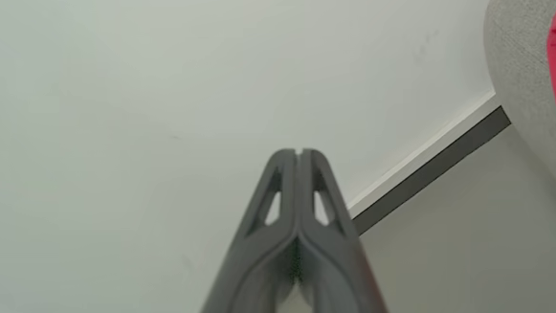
Looking through the camera, point column 355, row 174 is about 79cm away.
As far as I can tell, point column 338, row 82 is 69cm from the camera.
From the viewpoint of this photo, point column 463, row 37 is 66cm away.
In this image, the depth of point column 18, row 224 is roughly 83cm.
The segment joining point column 345, row 78 and point column 18, row 224 has a length of 62cm.
